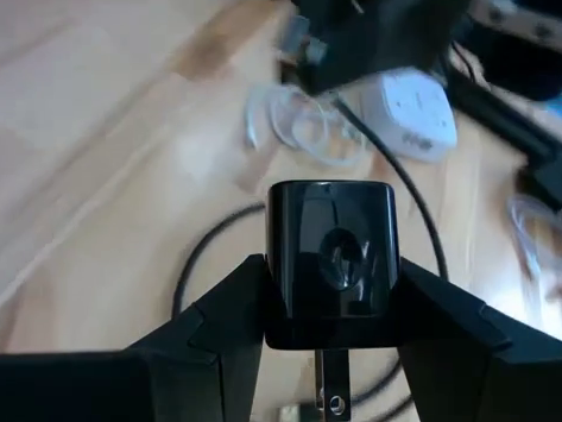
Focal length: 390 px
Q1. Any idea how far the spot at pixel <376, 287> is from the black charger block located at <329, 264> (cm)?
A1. Roughly 1.2 cm

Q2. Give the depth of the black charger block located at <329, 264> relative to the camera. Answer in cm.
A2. Roughly 8.8 cm

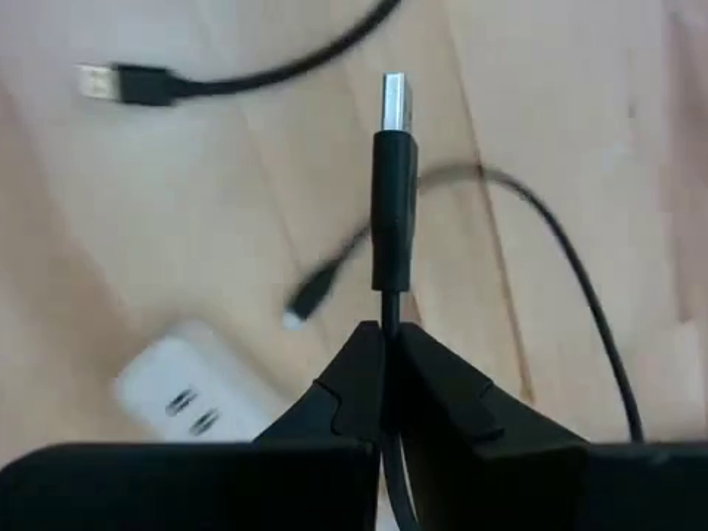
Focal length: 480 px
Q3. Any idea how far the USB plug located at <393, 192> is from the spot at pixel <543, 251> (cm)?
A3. Roughly 15.6 cm

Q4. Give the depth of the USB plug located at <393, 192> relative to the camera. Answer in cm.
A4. Roughly 9.9 cm

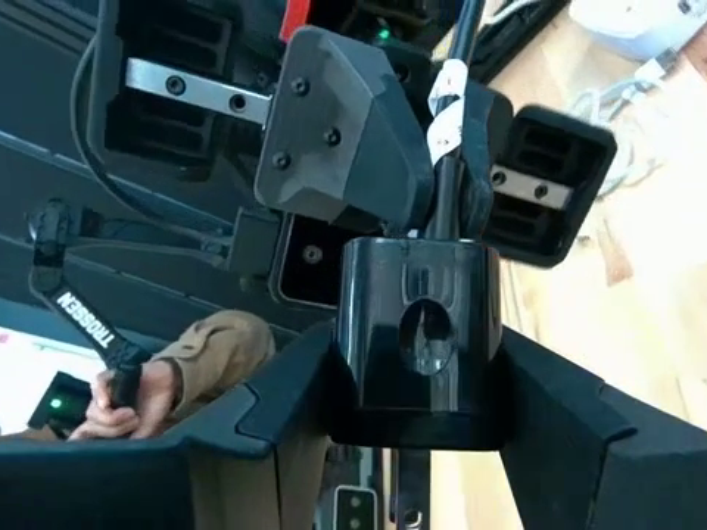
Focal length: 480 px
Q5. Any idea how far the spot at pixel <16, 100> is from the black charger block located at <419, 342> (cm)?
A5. Roughly 183.8 cm

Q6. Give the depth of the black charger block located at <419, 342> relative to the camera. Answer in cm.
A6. Roughly 8.7 cm

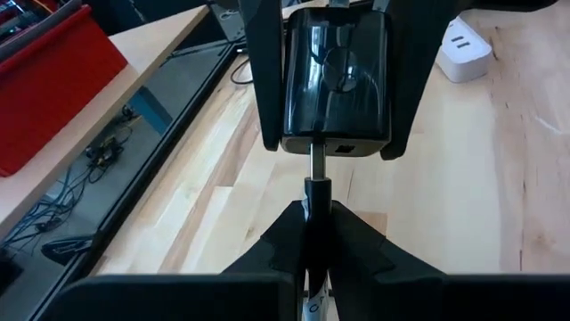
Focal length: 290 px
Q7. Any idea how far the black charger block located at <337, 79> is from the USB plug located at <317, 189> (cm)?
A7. Roughly 3.2 cm

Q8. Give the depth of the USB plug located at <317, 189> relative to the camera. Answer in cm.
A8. Roughly 8.7 cm

